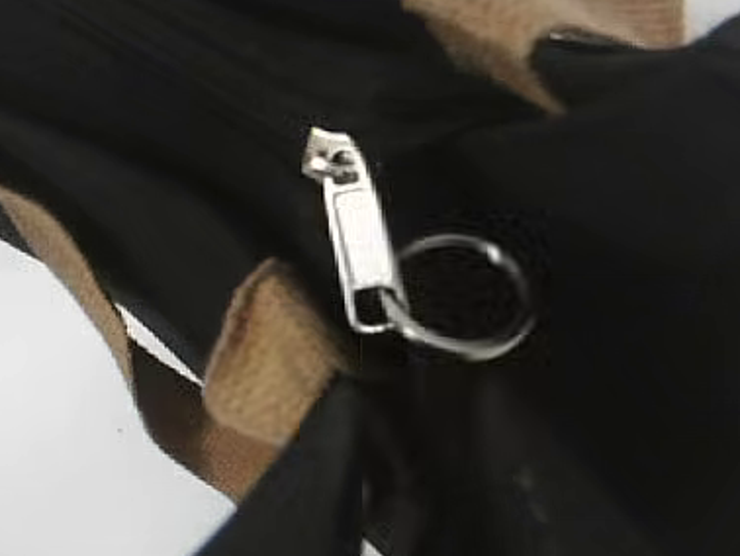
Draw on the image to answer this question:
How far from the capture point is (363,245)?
15.0cm

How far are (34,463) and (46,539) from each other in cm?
3.4

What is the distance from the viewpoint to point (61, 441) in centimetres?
42.4

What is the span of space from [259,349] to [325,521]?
0.080 metres

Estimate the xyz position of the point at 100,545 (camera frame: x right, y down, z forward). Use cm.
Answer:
(-10.8, 10.8, 39.8)

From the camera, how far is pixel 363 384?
0.504 ft

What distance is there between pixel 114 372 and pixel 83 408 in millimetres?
22

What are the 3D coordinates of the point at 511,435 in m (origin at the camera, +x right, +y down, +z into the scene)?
(0.015, 0.017, 0.103)

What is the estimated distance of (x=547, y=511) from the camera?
0.288 feet

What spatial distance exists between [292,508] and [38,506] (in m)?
0.365

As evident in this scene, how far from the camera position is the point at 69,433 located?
1.389 feet

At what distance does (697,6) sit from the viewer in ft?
1.026

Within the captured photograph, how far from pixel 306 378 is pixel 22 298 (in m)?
0.338

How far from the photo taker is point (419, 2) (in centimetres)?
16.7

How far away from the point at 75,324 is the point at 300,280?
11.54 inches

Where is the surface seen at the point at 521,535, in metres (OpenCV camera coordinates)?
(0.014, 0.023, 0.086)

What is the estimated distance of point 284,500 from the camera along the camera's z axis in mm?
91

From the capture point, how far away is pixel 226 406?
17.1 cm
